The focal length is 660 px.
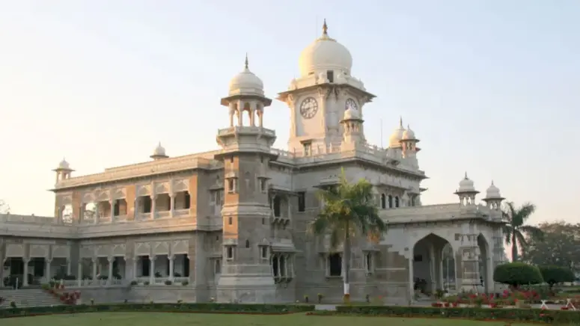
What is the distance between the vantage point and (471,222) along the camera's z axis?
4234 centimetres

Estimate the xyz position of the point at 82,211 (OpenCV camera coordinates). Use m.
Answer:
(-17.20, 4.07, 55.12)

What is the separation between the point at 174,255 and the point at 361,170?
1461 cm

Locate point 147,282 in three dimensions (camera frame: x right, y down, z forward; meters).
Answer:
(-10.34, 8.63, 48.06)

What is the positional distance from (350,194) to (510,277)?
1249 centimetres

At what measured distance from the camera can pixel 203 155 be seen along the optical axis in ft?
159

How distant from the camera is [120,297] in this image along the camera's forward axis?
48.2 m

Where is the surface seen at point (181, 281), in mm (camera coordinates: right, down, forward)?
(-7518, 8218, 46031)

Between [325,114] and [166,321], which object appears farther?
[325,114]

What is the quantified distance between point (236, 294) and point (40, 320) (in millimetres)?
11903

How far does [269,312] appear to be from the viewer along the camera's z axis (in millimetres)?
34188

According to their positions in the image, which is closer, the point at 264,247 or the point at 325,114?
the point at 264,247

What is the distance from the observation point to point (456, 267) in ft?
141

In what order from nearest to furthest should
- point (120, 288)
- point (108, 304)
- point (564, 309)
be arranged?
point (564, 309) < point (108, 304) < point (120, 288)

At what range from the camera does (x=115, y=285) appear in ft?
160

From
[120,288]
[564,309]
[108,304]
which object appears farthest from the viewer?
[120,288]

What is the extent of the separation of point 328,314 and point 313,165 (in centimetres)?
1693

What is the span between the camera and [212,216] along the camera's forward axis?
46.3m

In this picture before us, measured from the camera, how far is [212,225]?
4606 cm

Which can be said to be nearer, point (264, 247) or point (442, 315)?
point (442, 315)

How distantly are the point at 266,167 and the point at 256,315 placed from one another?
1244 cm

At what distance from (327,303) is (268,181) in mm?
8983

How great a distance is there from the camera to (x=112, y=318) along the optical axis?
32.2 meters
